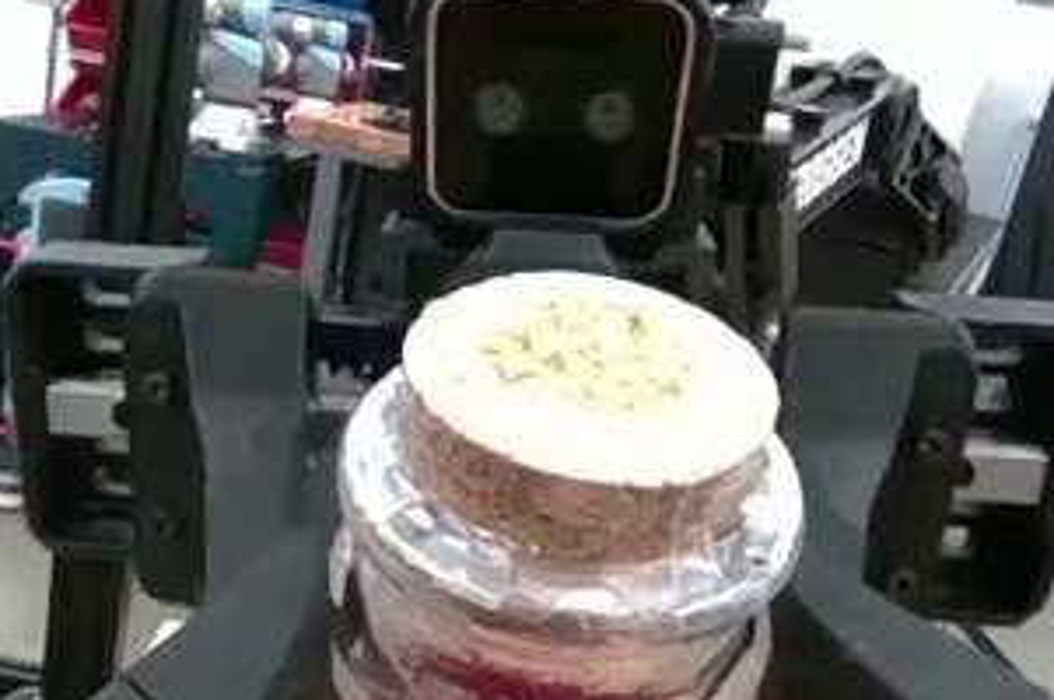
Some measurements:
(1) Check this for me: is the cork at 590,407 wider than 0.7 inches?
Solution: yes
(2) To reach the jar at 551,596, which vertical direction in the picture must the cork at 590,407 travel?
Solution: down
